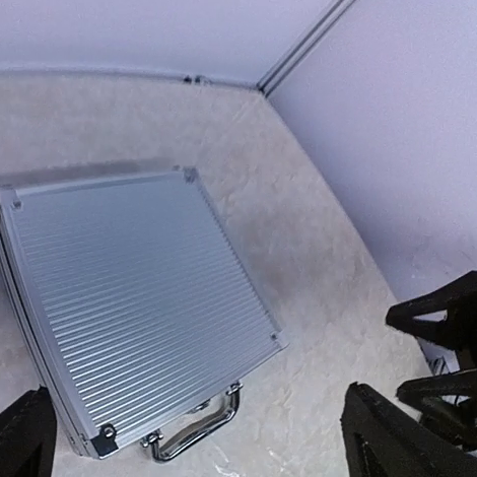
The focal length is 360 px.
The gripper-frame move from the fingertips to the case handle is 1 cm right, 20 cm down and 12 cm forward.
